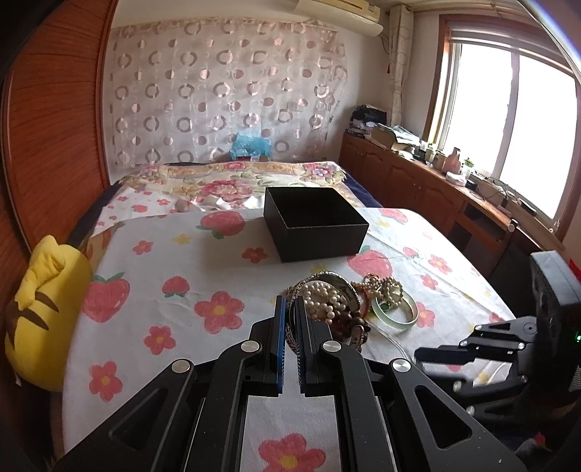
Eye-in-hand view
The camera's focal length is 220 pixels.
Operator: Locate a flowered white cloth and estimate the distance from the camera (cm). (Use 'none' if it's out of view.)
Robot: (189,276), 26 centimetres
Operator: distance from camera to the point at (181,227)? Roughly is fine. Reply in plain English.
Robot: From the viewpoint of this photo, the point at (181,227) is 34 centimetres away.
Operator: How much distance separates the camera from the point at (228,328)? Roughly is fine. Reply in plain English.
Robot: The point at (228,328) has a depth from the camera of 21 centimetres.
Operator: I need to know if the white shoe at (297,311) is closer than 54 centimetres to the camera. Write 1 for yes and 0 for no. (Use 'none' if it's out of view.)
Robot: none
